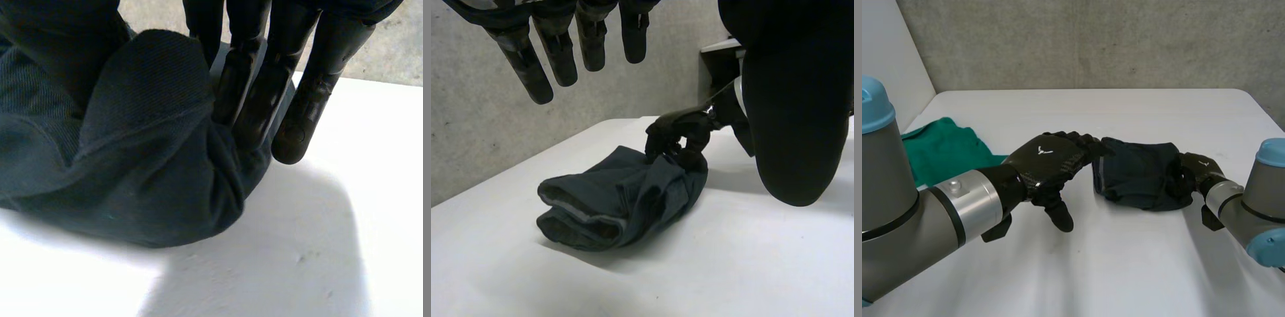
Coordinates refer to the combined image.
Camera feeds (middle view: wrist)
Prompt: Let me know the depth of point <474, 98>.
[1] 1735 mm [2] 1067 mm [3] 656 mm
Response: 3

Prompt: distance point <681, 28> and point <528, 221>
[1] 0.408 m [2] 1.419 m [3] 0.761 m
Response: 2

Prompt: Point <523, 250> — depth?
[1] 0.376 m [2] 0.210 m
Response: 1

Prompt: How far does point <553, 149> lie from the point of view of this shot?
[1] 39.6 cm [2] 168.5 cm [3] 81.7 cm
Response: 3

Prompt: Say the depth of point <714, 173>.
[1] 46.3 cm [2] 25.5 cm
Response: 1

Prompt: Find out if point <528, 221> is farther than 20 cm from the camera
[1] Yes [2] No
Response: 1

